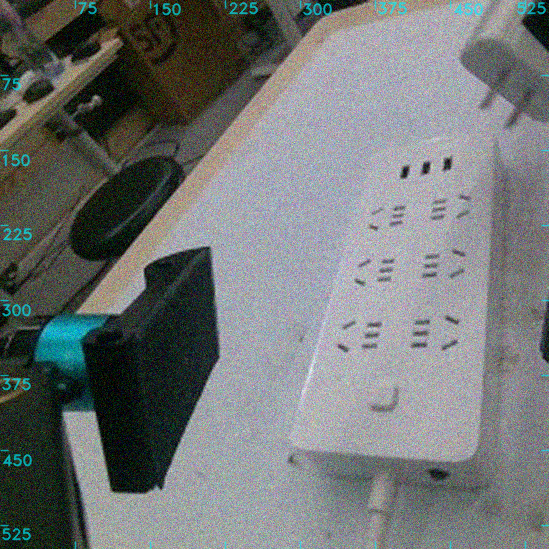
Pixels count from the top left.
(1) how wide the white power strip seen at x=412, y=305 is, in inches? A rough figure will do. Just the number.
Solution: 3
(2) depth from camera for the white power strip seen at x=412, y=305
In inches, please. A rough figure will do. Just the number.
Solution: 10
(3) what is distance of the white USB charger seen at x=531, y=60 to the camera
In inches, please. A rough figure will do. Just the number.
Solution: 7
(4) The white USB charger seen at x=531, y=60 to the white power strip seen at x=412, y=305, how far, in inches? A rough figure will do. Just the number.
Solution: 5
